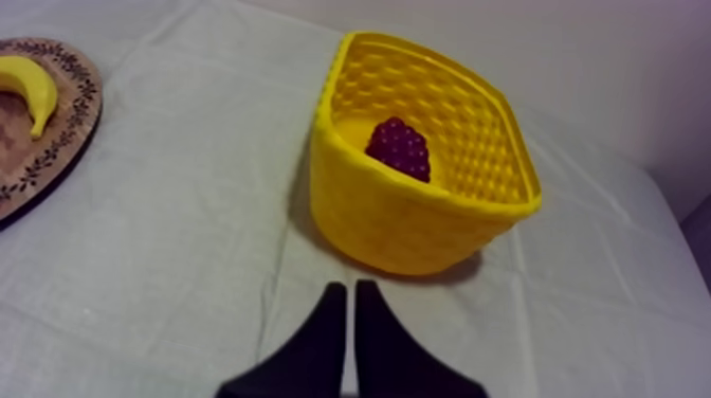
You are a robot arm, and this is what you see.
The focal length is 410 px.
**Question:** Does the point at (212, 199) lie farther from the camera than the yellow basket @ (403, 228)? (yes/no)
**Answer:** Yes.

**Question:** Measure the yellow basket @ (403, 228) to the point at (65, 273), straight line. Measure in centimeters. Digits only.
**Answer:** 23.4

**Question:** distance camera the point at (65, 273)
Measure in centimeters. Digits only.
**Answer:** 22.1

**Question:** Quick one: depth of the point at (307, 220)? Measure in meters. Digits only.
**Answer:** 0.328

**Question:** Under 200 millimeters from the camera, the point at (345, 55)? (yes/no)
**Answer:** No.

